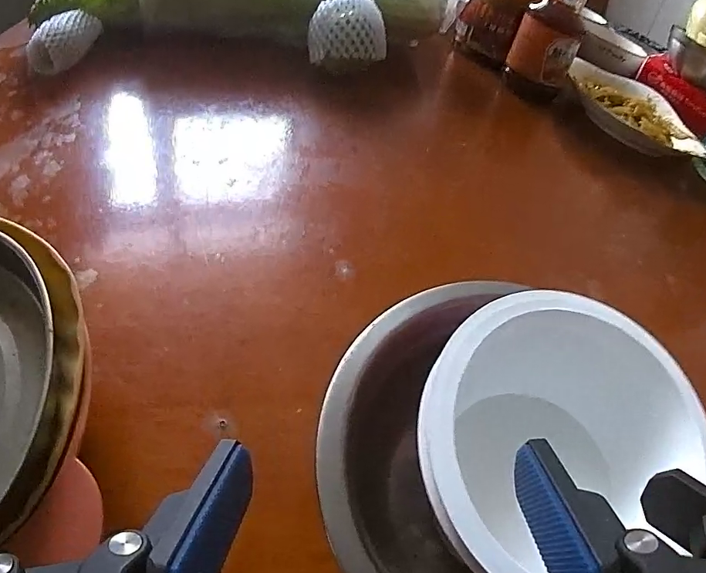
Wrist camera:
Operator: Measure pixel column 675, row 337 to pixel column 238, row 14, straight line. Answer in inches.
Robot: The distance from pixel column 675, row 337 to pixel column 238, row 14 is 16 in.
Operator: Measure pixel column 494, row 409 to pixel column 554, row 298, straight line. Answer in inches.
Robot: The distance from pixel column 494, row 409 to pixel column 554, row 298 is 2 in.
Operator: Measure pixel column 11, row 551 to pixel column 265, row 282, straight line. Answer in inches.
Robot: The distance from pixel column 11, row 551 to pixel column 265, row 282 is 6 in.
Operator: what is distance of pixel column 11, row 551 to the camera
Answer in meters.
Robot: From where the picture was taken, pixel column 11, row 551 is about 0.10 m away.
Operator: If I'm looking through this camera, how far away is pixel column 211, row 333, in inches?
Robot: Pixel column 211, row 333 has a depth from the camera of 8 in.
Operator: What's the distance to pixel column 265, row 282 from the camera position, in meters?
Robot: The camera sees pixel column 265, row 282 at a depth of 0.22 m.
